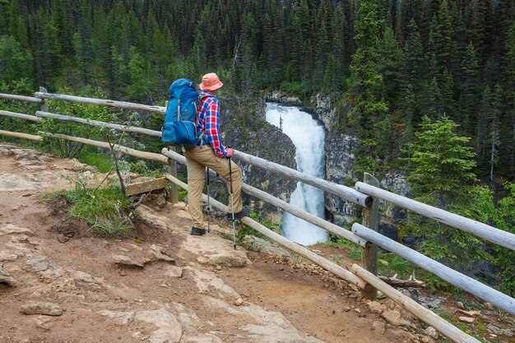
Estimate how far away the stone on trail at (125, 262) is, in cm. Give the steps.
Edge pixels: (111, 259), (143, 264)
Real size ~ 33.0 cm
Size in pixels = sqrt((143 - 111)**2 + (264 - 259)**2) = 32 px
Focal length ~ 440 px
Distance = focal length * real size / size in pixels = 440 * 33.0 / 32 = 453.8 cm
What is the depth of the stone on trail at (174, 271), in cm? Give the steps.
Edge pixels: (166, 270), (183, 272)
Real size ~ 17.9 cm
Size in pixels = sqrt((183 - 166)**2 + (272 - 270)**2) = 17 px
Distance = focal length * real size / size in pixels = 440 * 17.9 / 17 = 463.3 cm
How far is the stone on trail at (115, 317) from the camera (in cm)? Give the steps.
Edge pixels: (98, 312), (135, 314)
Real size ~ 27.9 cm
Size in pixels = sqrt((135 - 98)**2 + (314 - 312)**2) = 37 px
Distance = focal length * real size / size in pixels = 440 * 27.9 / 37 = 331.8 cm
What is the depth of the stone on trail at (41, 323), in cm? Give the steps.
Edge pixels: (33, 322), (51, 322)
Real size ~ 12.7 cm
Size in pixels = 51 - 33 = 18 px
Distance = focal length * real size / size in pixels = 440 * 12.7 / 18 = 310.4 cm
